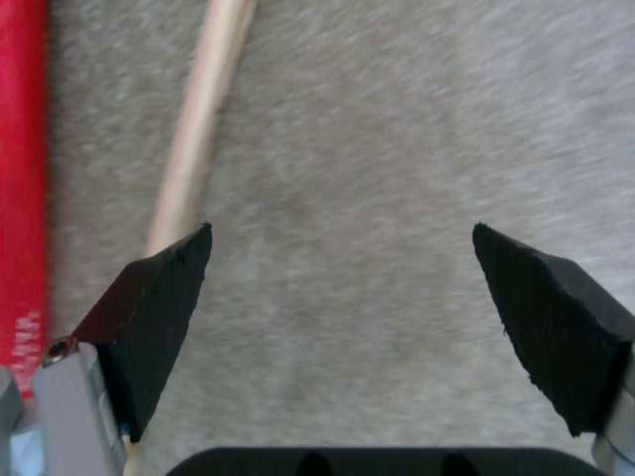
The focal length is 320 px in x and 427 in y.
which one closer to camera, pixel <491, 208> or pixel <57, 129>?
pixel <57, 129>

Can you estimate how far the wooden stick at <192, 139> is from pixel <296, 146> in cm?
5.1

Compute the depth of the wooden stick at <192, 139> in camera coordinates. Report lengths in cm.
15.7

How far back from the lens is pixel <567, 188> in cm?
18.0

